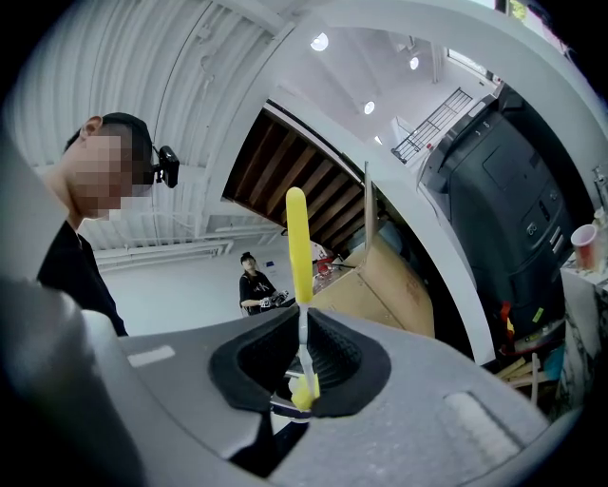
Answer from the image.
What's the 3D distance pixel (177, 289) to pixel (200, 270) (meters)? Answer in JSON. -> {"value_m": 0.54}
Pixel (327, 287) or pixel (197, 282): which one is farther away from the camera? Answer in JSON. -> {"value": "pixel (197, 282)"}
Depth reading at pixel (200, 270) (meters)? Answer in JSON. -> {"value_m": 2.24}
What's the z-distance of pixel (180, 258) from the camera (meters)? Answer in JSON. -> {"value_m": 2.04}
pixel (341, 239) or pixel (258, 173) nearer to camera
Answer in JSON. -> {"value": "pixel (258, 173)"}
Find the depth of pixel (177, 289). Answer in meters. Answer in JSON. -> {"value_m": 1.81}
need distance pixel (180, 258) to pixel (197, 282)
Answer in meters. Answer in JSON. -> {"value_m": 0.54}
